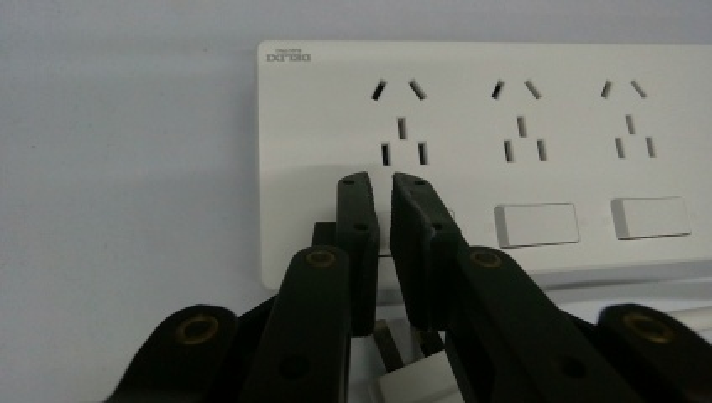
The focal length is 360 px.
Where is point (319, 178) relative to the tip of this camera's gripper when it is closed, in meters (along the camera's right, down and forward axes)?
(-0.022, -0.014, 0.004)

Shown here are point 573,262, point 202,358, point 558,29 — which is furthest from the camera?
point 558,29

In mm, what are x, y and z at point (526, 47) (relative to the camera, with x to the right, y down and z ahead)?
(64, -57, 134)

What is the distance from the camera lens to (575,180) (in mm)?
126

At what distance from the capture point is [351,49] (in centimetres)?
12.5

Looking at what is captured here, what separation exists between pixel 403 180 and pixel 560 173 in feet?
0.222

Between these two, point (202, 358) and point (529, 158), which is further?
point (529, 158)

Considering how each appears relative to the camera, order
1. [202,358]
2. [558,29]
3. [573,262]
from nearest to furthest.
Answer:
[202,358] → [573,262] → [558,29]

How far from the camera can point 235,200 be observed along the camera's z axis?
0.445ft

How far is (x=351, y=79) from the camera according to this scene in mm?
124

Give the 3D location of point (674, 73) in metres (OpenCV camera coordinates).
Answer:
(0.124, -0.049, 0.139)

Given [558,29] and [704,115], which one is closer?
[704,115]

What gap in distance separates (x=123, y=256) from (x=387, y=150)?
100 millimetres

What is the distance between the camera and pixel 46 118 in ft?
0.437

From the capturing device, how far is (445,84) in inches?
5.01

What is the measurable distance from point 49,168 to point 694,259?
232 millimetres

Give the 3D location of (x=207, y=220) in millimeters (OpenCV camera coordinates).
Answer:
(-54, 7, 133)

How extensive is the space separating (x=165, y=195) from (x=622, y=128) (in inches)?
6.68

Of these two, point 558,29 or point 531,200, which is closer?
point 531,200

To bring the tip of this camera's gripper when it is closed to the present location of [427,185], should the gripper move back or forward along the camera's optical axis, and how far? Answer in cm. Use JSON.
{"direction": "back", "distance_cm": 2.1}

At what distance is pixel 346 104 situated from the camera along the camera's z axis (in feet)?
0.400

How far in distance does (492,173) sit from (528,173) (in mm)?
13

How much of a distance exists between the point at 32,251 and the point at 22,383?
4.3 centimetres

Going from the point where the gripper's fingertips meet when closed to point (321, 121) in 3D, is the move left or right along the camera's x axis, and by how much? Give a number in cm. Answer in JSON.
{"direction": "left", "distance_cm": 2.1}

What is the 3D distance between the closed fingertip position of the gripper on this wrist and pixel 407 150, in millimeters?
26

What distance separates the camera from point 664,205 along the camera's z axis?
0.128m

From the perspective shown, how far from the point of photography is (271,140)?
117mm
